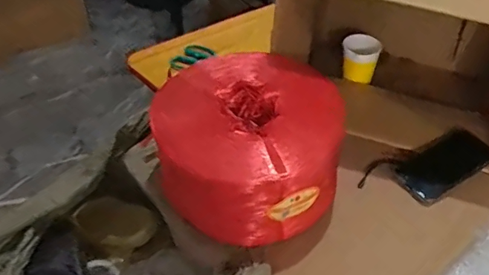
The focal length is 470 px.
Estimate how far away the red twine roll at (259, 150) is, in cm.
67.1
